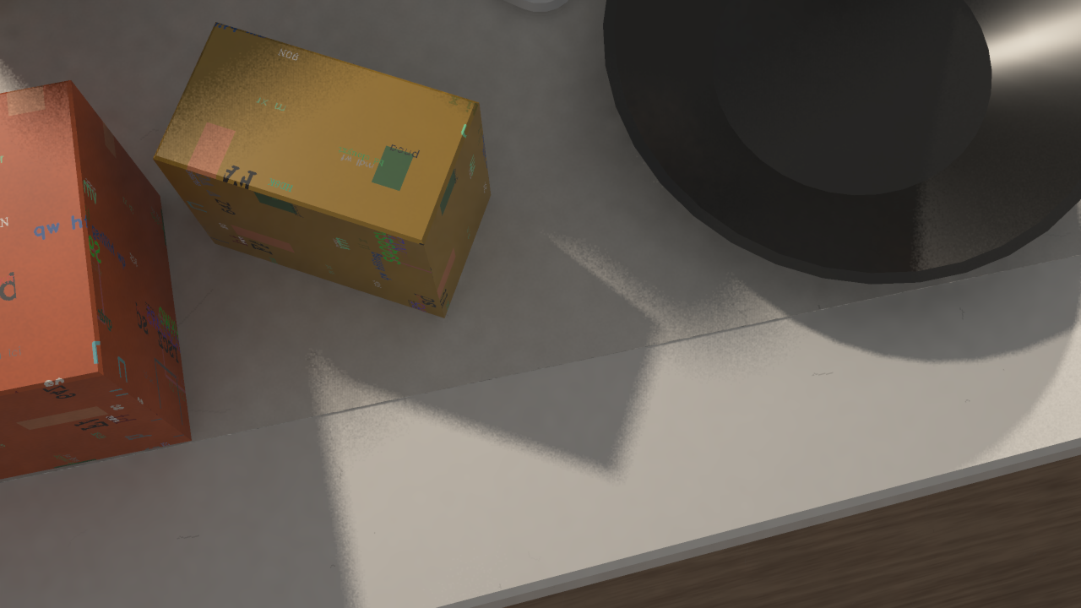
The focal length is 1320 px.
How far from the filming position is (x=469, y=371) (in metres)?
0.35

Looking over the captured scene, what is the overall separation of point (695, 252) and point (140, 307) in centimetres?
14.5

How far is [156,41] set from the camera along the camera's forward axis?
1.245ft

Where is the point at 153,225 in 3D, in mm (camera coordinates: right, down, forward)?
(-102, -21, 349)

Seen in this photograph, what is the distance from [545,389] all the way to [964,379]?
110 mm

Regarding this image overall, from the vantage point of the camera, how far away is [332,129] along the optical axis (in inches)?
12.04

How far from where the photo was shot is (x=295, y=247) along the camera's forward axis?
1.102 feet

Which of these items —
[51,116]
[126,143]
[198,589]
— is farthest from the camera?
[126,143]

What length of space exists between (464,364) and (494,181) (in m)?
0.05

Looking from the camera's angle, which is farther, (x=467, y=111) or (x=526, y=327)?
(x=526, y=327)

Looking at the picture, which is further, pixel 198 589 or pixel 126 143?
pixel 126 143

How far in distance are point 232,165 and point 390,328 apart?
70mm

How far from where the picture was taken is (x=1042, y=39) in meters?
0.36

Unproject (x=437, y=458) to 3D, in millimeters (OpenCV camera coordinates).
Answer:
(-27, 40, 344)

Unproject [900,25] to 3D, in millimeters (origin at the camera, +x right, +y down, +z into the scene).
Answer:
(102, -79, 374)

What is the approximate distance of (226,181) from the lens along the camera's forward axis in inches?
11.93

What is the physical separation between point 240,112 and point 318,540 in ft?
0.36

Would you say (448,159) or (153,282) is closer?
(448,159)

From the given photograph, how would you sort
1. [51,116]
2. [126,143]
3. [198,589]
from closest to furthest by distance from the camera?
1. [51,116]
2. [198,589]
3. [126,143]

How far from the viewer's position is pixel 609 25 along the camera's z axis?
13.99 inches

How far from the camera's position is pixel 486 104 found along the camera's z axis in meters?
0.37

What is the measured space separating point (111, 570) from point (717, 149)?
0.632 feet

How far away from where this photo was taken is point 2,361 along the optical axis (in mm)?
277
